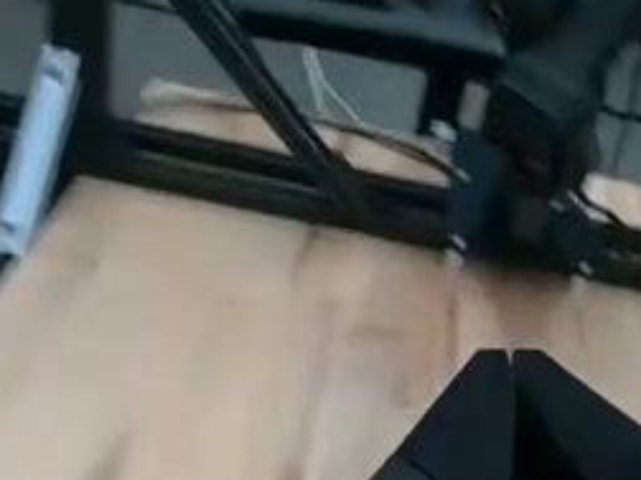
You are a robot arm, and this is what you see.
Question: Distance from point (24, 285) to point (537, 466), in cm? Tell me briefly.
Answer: distance from point (537, 466) to point (24, 285) is roughly 55.3 centimetres

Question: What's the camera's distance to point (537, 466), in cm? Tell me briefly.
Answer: The range from the camera to point (537, 466) is 8.1 centimetres.

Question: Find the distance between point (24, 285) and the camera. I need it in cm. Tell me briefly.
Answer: Measured from the camera, point (24, 285) is 58.9 centimetres away.

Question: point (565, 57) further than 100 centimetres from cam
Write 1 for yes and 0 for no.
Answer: 0

